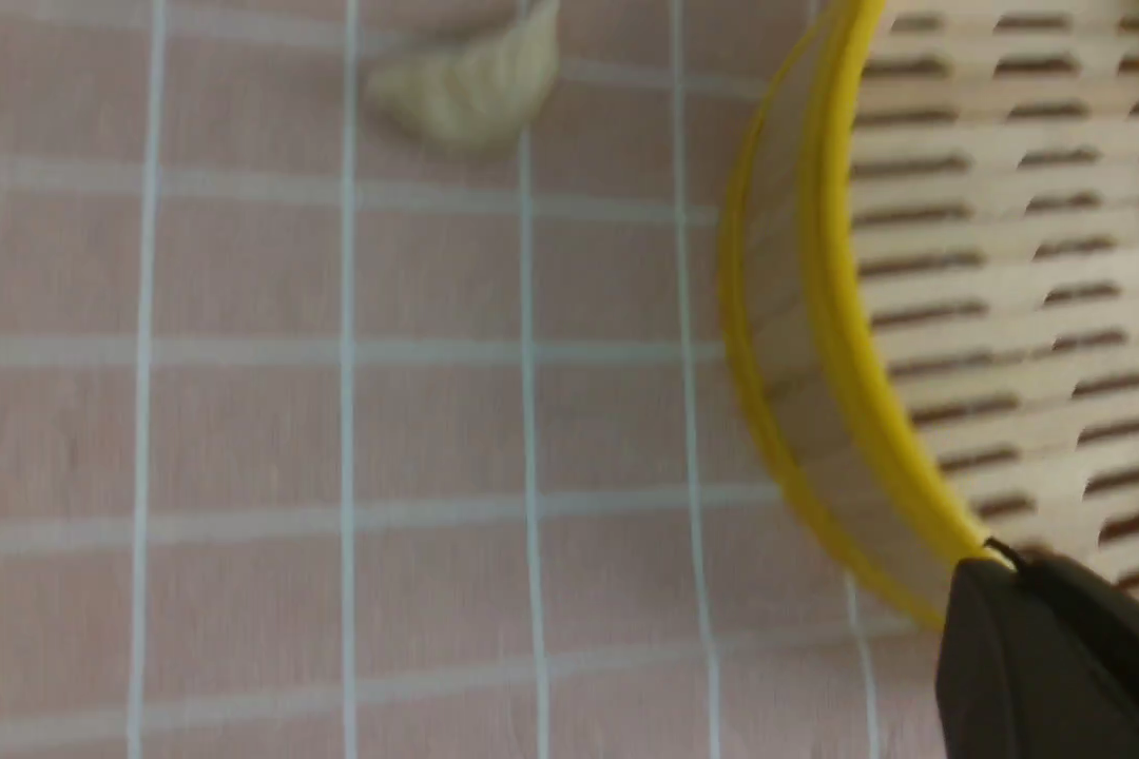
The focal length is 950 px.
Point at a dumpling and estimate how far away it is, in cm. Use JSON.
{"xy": [462, 96], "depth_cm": 28.3}
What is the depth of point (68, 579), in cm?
23.3
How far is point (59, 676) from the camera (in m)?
0.229
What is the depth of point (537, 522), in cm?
26.8
